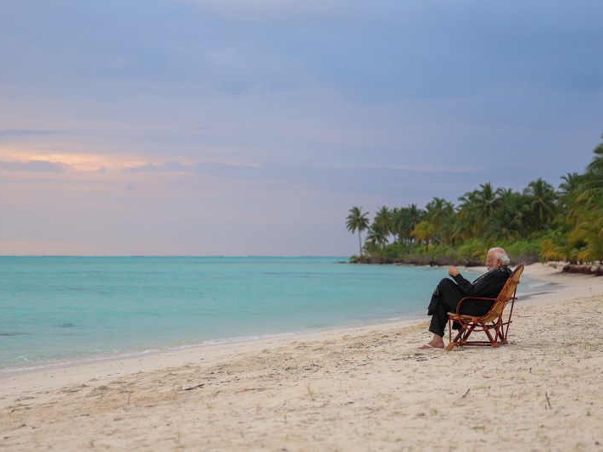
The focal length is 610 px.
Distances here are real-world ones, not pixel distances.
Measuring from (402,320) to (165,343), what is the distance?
6433mm

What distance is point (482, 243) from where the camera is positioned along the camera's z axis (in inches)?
3065

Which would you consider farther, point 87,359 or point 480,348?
point 87,359

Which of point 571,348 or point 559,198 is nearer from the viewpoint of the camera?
point 571,348

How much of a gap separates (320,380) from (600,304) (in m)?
10.2

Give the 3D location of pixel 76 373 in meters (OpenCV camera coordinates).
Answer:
(-3.30, 2.17, 9.05)

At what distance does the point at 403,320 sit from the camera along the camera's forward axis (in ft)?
53.9

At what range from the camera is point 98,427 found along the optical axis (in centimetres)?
472

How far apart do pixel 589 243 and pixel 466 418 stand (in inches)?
1398

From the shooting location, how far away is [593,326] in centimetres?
920

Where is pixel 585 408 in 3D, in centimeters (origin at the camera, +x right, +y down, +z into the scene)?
(204, 131, 439)

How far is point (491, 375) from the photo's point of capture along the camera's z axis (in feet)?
18.5

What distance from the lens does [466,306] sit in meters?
7.28

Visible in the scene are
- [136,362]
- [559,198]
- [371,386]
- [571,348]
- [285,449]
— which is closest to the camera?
[285,449]

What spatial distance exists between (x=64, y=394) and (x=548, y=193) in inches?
2868

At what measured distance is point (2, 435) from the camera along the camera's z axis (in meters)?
4.77

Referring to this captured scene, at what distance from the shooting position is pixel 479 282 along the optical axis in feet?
23.6

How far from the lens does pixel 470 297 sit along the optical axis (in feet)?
23.5

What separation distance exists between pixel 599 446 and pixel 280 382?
3250mm

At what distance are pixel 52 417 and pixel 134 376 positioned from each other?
2.64 meters

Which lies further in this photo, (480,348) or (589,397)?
(480,348)

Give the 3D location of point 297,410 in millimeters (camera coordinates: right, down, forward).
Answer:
(-33, 1441, 4786)

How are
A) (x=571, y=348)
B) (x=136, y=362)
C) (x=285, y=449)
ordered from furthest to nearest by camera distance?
(x=136, y=362) → (x=571, y=348) → (x=285, y=449)
